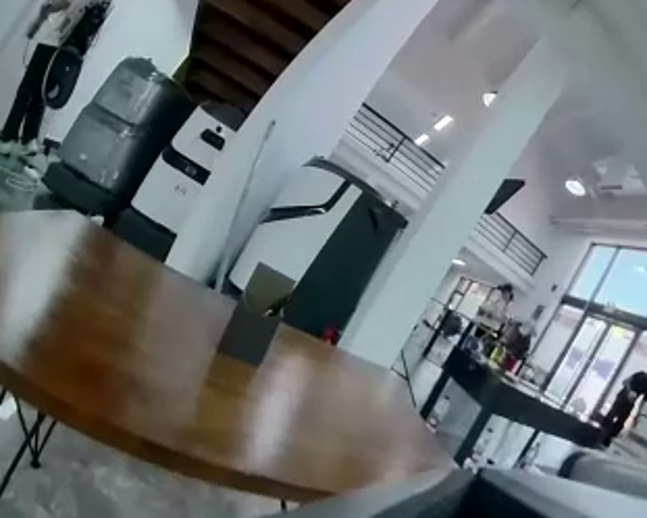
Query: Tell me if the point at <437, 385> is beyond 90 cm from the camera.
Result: yes
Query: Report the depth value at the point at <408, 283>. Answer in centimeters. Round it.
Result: 131 cm
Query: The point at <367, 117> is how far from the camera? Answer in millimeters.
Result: 6847 mm
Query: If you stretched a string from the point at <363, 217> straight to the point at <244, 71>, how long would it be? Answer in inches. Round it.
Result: 82 in
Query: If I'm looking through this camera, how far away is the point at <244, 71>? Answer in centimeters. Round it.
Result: 288 cm
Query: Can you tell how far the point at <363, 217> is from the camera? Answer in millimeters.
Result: 1731 mm
